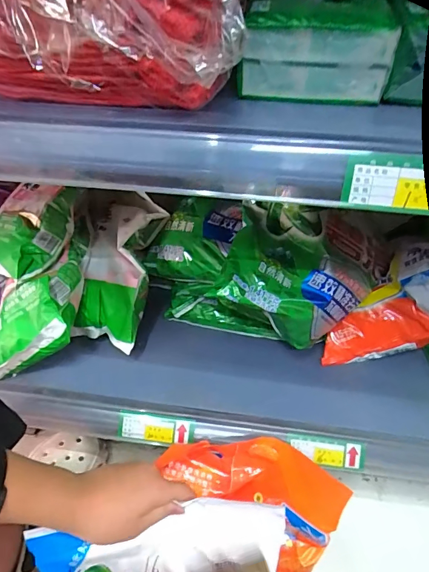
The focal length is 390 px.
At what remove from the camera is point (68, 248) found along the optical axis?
0.55m

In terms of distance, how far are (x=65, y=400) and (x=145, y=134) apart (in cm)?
37.1

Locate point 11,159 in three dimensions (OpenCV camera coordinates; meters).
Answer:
(-0.157, -0.098, 0.303)

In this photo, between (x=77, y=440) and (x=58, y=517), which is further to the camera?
(x=77, y=440)

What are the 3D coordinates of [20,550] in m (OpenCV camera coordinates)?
(-0.239, 0.327, 0.473)

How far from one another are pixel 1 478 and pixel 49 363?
265 millimetres

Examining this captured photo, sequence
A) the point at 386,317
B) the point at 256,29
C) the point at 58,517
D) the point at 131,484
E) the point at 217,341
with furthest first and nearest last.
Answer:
the point at 217,341 → the point at 386,317 → the point at 131,484 → the point at 58,517 → the point at 256,29

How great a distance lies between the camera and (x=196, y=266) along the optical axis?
0.53 meters

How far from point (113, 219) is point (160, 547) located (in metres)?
0.43

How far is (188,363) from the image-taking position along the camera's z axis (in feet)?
1.85

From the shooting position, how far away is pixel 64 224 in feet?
1.72

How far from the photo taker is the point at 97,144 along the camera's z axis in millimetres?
298

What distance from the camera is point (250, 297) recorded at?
0.45 meters

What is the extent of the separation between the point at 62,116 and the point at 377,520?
2.117 ft

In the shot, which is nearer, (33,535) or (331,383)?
(33,535)

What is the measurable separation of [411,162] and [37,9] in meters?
0.27

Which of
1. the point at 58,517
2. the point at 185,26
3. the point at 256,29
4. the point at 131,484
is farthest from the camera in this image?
the point at 131,484

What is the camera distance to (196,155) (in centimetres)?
29.2

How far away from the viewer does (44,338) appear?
0.49 m

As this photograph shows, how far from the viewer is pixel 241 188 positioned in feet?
0.97

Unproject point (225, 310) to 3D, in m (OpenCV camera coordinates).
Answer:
(0.017, 0.037, 0.600)

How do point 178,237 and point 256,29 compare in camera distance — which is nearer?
point 256,29

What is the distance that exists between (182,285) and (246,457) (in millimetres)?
247
